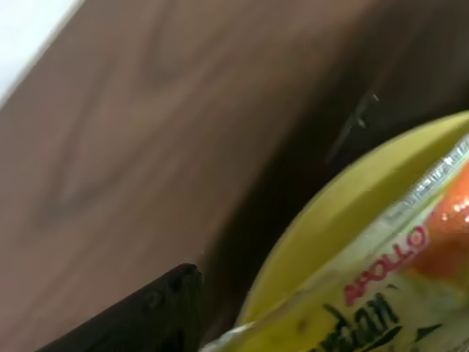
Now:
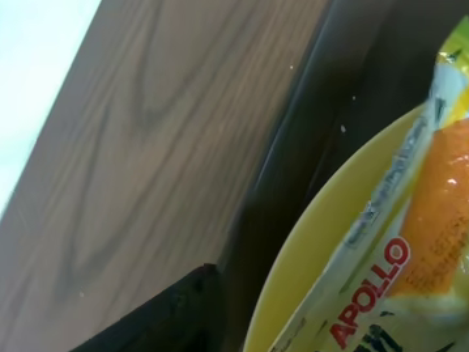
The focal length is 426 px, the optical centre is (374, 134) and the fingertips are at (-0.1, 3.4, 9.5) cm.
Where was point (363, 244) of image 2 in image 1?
[397, 222]
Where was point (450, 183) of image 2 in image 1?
out of view
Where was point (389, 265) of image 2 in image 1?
[407, 247]
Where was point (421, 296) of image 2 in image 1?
[426, 279]
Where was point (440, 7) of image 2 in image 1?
out of view
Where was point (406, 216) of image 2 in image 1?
[434, 210]
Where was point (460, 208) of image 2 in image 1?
out of view
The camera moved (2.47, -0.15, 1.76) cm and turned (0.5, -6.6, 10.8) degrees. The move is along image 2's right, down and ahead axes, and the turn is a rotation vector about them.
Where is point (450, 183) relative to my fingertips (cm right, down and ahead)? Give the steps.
In image 1: out of view, so can't triangulate
Depth ≈ 10.2 cm
Right of the camera = (x - centre x) · depth / focal length = (450 - 374) · 10.2 / 426 = 1.8 cm
Down from the camera = (y - centre y) · depth / focal length = (183 - 134) · 10.2 / 426 = 1.2 cm
From the fingertips = (right, down, depth) - fingertips = (1.8, 1.2, 10.2) - (-0.1, 3.4, 9.5) = (1.9, -2.2, 0.7) cm
Between the fingers? no
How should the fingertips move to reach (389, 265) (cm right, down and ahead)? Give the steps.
In image 1: (407, 247)
Lens distortion: small
Corrected for the turn = (407, 247) rotated by (-0.5, 6.6, -10.8) degrees = (478, 240)
Parallax in x = 478 - 389 = 89 px
Pixels from centre = 478 - 374 = 104 px
Depth = (focal length · move right - pixels from centre · move ahead) / parallax = (426 · 2.47 - 104 · 1.76) / 89 = (1052.22 - 183.04) / 89 = 869.18 / 89 = 9.8 cm
Right of the camera = (x - centre x) · depth / focal length = (389 - 374) · 9.8 / 426 = 0.3 cm
Down from the camera = (y - centre y) · depth / focal length = (265 - 134) · 9.8 / 426 = 3.0 cm
From the fingertips = (right, down, depth) - fingertips = (0.3, 3.0, 9.8) - (-0.1, 3.4, 9.5) = (0.4, -0.4, 0.3) cm
Between the fingers? yes
